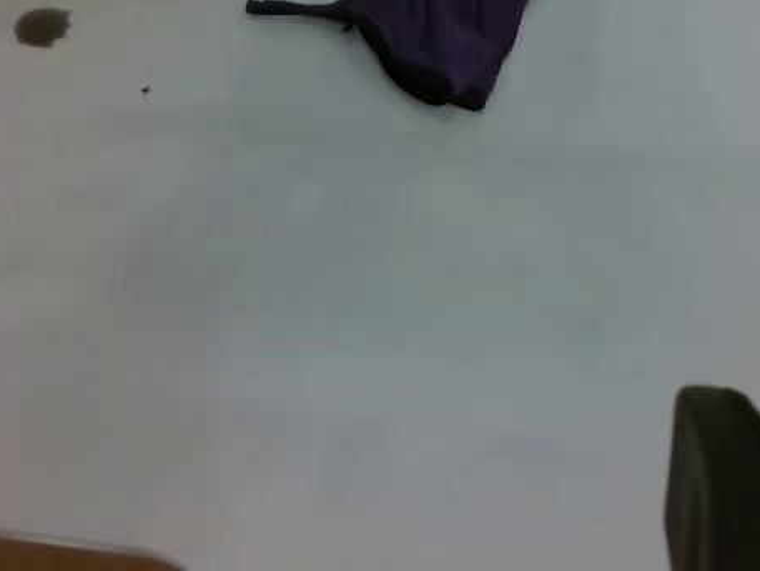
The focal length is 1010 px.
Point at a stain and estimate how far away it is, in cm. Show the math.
Location: (44, 25)
Opposite edges: (14, 28), (67, 28)
Span in the image = 67 - 14 = 53 px
Actual span ~ 3.2 cm
Depth = focal length * actual span / span in the image = 1010 * 3.2 / 53 = 61.0 cm
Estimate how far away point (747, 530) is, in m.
0.091
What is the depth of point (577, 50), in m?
0.603
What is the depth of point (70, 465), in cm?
47.6
